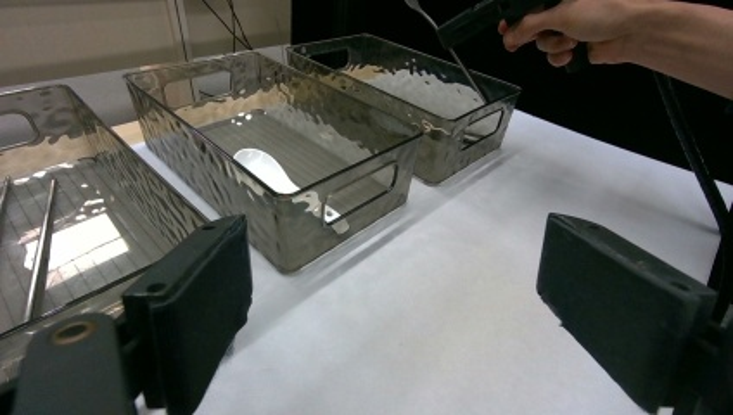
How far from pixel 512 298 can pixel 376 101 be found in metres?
0.238

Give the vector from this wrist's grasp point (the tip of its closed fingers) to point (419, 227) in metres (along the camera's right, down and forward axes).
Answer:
(0.039, 0.010, 0.231)

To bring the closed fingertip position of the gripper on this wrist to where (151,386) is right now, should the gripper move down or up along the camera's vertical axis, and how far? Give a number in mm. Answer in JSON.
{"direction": "down", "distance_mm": 24}

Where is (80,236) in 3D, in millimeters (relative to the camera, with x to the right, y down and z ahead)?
(-226, 22, 294)

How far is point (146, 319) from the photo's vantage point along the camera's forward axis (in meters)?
0.063

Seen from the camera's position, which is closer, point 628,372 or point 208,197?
point 628,372

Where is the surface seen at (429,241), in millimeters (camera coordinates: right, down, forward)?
(55, 29, 330)

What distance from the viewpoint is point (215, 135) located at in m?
0.436

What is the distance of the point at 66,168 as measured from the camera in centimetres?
36.0

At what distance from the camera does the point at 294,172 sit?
39.3 centimetres

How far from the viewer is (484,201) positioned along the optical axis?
0.385m

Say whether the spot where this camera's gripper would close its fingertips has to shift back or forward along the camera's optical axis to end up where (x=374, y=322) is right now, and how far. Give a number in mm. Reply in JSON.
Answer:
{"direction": "forward", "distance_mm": 146}

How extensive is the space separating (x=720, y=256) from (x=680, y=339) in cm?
40.9

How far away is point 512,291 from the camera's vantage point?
11.56 inches

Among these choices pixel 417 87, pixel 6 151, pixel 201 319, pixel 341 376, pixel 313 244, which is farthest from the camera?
pixel 417 87

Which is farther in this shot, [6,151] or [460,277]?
[6,151]

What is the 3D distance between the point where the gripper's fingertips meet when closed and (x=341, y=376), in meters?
0.150

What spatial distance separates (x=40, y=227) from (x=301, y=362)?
0.244 meters

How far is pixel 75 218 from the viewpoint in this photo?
0.308 meters

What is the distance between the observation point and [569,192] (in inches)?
16.26

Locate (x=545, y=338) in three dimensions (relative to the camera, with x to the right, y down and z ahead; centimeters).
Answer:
(12.6, 9.1, 26.2)

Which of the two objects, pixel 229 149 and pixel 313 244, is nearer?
pixel 313 244

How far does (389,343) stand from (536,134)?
1.325ft

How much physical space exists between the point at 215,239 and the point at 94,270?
25.2 centimetres

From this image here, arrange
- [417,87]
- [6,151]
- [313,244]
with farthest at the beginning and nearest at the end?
[417,87] → [6,151] → [313,244]

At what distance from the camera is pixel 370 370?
23.1 cm

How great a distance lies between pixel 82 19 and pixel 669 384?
1411 millimetres
